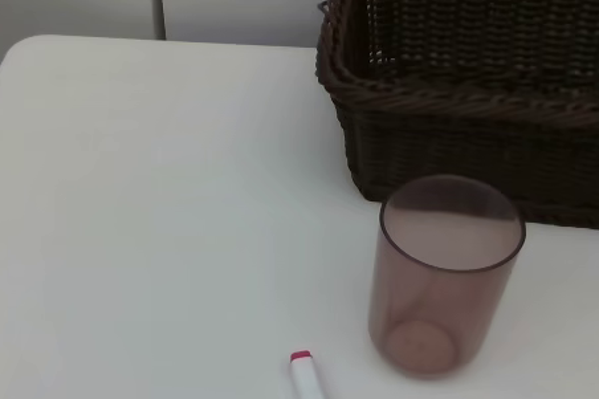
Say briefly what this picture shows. A see-through pinkish cup stands on a white surface near a dark woven basket, with part of a white, red-tipped object at the bottom edge.
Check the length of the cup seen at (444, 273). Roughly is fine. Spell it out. Ten centimetres
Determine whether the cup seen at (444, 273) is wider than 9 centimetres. No
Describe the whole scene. A white surface with a rounded corner fills most of the view, and its left side is empty. On the right, an empty-looking translucent pinkish cup stands in front of a dark brown woven basket. A slim white object with a red tip, perhaps a marker, pokes in from the bottom edge.
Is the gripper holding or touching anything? No gripper can be seen in the photo, and nothing appears to be held.
